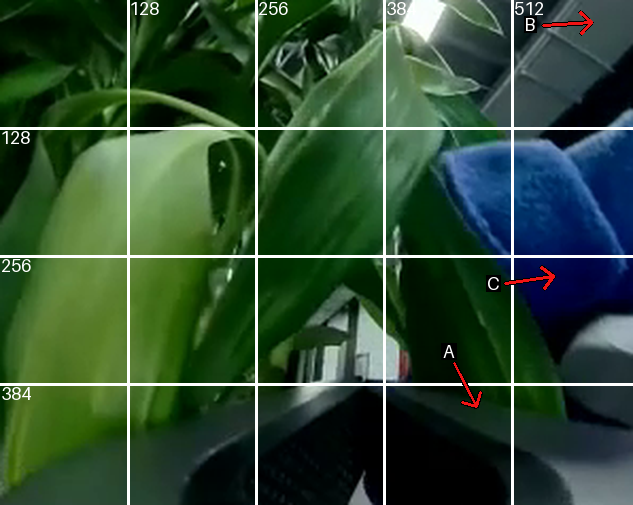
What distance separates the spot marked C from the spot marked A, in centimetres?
The segment joining the spot marked C and the spot marked A has a length of 4 centimetres.
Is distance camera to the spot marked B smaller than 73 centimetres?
no
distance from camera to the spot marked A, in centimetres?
The spot marked A lies at roughly 8 centimetres from the camera.
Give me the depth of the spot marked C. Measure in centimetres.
The distance between the lens and the spot marked C is 6 centimetres.
